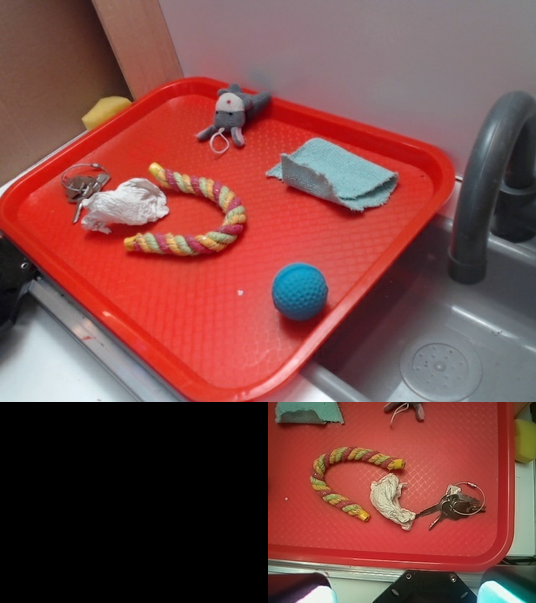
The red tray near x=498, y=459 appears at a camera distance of 12.2 inches.
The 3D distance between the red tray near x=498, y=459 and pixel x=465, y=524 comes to 4.7 inches.
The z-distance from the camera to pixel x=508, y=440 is 11.7 inches.
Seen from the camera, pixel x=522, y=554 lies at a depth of 11.6 inches.
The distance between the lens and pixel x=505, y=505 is 11.4 inches.
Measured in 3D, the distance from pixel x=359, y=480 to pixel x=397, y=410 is 5.2 inches.
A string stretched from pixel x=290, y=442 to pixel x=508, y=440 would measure 13.9 inches.
